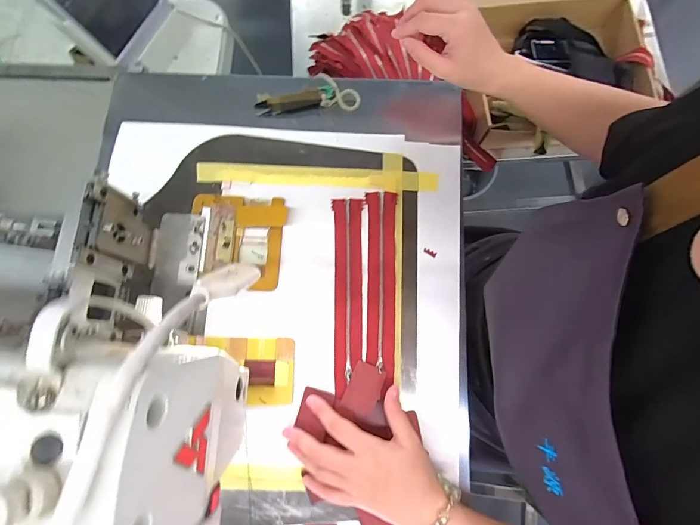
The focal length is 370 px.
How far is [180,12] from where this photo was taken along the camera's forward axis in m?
0.629

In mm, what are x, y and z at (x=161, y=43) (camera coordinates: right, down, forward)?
(-325, -378, 630)

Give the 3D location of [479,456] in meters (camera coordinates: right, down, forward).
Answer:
(0.192, 0.287, 0.541)

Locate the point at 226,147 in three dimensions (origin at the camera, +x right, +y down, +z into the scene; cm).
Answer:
(-15.7, -14.6, 46.5)

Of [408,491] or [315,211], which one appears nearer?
[408,491]

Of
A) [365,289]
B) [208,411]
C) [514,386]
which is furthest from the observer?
[365,289]

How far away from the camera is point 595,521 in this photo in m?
0.243

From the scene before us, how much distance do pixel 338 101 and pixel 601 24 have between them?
0.692 m

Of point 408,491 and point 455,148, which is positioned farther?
point 455,148

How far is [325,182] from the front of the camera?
17.79 inches

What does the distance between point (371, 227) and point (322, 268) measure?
7.7 cm

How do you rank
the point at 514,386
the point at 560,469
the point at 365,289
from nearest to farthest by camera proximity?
the point at 560,469 < the point at 514,386 < the point at 365,289

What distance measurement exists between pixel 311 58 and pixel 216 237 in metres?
0.534

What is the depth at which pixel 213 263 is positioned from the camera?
1.396ft

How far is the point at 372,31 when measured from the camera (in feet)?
2.326

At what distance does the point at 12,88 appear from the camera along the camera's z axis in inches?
19.38

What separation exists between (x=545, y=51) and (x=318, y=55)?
17.98 inches

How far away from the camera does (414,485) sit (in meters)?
0.328

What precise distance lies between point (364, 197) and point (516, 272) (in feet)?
0.633

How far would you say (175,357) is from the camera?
9.13 inches

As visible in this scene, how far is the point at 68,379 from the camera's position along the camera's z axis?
0.162 m

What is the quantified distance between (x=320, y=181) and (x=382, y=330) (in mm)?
196

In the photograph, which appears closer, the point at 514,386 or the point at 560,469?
the point at 560,469
